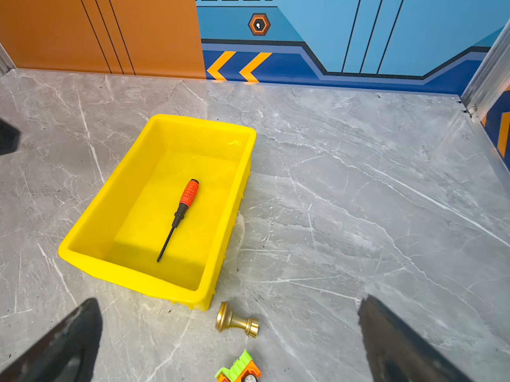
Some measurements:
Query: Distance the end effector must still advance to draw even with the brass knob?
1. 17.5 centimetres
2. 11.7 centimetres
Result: 2
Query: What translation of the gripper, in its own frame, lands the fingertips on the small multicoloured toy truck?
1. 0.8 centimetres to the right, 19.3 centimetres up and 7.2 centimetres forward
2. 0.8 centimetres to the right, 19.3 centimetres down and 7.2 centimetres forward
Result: 2
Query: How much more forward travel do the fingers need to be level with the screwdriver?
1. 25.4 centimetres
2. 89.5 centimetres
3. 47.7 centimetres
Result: 1
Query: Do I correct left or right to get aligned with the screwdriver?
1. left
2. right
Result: 1
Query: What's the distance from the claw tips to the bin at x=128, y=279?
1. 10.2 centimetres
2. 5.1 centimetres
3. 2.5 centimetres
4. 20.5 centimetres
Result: 4
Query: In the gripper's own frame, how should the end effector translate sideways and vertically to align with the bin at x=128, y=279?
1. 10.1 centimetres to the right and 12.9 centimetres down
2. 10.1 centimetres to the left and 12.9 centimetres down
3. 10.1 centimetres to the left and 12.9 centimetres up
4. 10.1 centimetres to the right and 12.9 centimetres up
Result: 2
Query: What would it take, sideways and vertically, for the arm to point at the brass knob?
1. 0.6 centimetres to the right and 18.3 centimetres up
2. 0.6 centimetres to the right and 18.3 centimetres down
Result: 2
